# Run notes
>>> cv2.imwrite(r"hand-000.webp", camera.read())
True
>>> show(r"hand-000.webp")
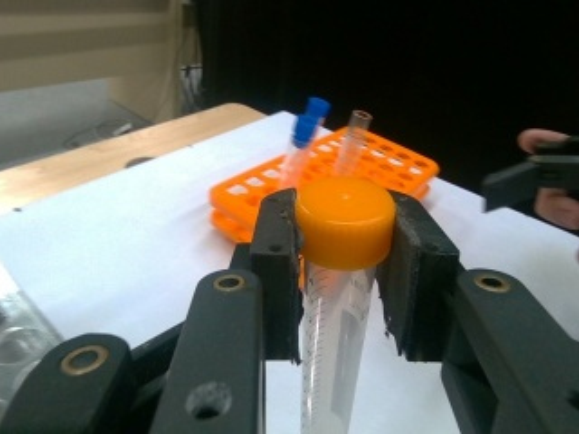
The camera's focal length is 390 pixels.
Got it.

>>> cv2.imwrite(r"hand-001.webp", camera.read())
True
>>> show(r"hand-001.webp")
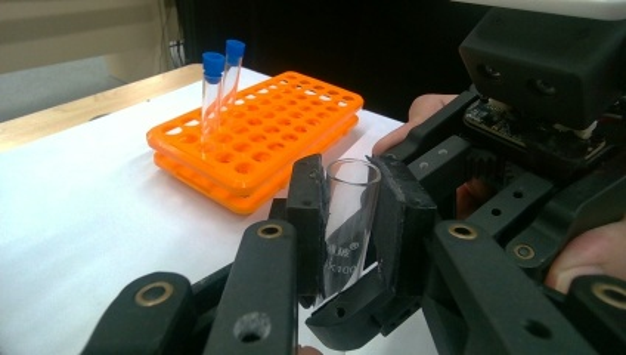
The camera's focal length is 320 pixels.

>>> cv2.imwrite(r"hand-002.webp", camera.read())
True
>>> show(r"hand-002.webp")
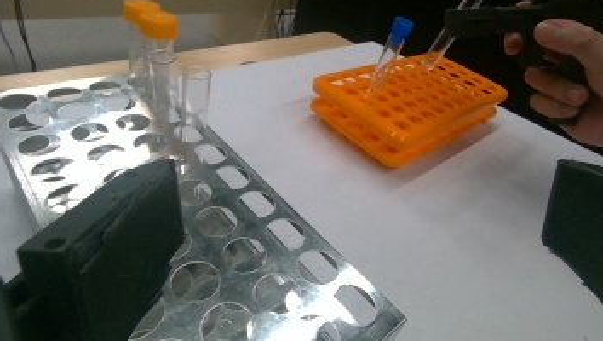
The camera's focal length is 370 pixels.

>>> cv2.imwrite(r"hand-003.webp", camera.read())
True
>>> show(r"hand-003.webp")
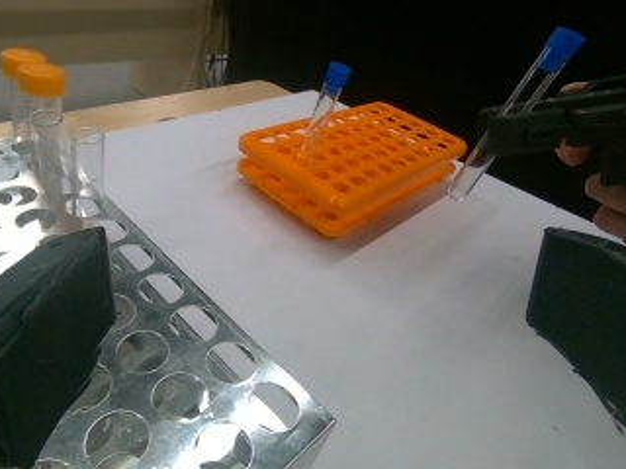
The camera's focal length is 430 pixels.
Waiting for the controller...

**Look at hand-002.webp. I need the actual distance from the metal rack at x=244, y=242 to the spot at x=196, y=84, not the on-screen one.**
0.094 m

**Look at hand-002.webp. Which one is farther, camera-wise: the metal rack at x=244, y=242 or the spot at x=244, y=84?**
the spot at x=244, y=84

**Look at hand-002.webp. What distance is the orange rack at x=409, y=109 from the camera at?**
0.362 m

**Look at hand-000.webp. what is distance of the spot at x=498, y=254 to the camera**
0.398 m

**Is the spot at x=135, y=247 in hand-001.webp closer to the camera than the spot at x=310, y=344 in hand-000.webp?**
no

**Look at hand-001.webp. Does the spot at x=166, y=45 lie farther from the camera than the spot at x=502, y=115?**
yes

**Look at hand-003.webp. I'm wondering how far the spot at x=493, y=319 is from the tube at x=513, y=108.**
0.158 m

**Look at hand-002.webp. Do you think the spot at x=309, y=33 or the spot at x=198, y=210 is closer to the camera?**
the spot at x=198, y=210

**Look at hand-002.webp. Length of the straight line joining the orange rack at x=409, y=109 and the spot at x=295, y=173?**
0.132 m

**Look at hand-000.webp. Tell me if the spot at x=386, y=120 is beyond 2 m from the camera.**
no

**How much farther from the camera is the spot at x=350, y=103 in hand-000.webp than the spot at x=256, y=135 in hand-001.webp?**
0.917 m

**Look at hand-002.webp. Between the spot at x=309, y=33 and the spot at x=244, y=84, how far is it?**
1.152 m

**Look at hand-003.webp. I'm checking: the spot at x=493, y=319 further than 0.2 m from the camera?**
yes

